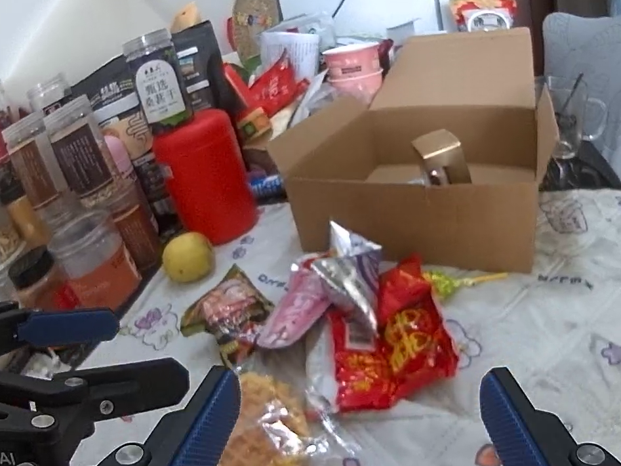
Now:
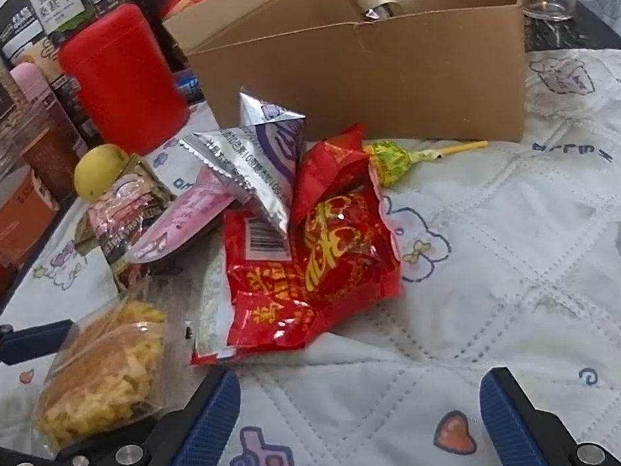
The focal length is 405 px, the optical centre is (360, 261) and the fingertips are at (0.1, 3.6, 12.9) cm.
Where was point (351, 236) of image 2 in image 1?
[425, 339]
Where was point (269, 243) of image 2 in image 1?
[360, 337]
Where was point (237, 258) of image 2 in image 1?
[340, 347]
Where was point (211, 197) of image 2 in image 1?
[311, 301]
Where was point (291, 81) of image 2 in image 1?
[369, 217]
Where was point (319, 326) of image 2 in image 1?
[399, 394]
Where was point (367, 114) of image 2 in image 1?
[422, 247]
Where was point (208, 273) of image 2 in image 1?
[311, 355]
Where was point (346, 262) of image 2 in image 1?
[422, 355]
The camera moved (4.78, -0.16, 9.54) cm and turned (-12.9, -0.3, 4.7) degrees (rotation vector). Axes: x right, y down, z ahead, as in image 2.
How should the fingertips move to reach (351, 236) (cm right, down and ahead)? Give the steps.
Same point in image 1: (425, 339)
Lens distortion: small
Without the rotation = (425, 339) rotated by (12.9, 0.3, -4.7) degrees = (428, 241)
Disparity in x = 428 - 351 = 77 px
Pixels from centre = 428 - 360 = 68 px
Depth = (focal length * move right - pixels from centre * move ahead) / disparity = (405 * 4.78 - 68 * 9.54) / 77 = (1935.9 - 648.72) / 77 = 1287.18 / 77 = 16.7 cm
Right of the camera = (x - centre x) * depth / focal length = (351 - 360) * 16.7 / 405 = -0.4 cm
Down from the camera = (y - centre y) * depth / focal length = (236 - 261) * 16.7 / 405 = -1.0 cm
Offset = (right, down, depth) - fingertips = (-0.4, -1.0, 16.7) - (0.1, 3.6, 12.9) = (-0.5, -4.6, 3.8) cm
Between the fingers? no
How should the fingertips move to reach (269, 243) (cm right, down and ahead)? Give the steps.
Same point in image 1: (360, 337)
Lens distortion: small
Without the rotation = (360, 337) rotated by (12.9, 0.3, -4.7) degrees = (365, 245)
Disparity in x = 365 - 269 = 96 px
Pixels from centre = 365 - 360 = 5 px
Depth = (focal length * move right - pixels from centre * move ahead) / disparity = (405 * 4.78 - 5 * 9.54) / 96 = (1935.9 - 47.7) / 96 = 1888.2 / 96 = 19.7 cm
Right of the camera = (x - centre x) * depth / focal length = (269 - 360) * 19.7 / 405 = -4.4 cm
Down from the camera = (y - centre y) * depth / focal length = (243 - 261) * 19.7 / 405 = -0.9 cm
Offset = (right, down, depth) - fingertips = (-4.4, -0.9, 19.7) - (0.1, 3.6, 12.9) = (-4.5, -4.5, 6.8) cm
Between the fingers? no
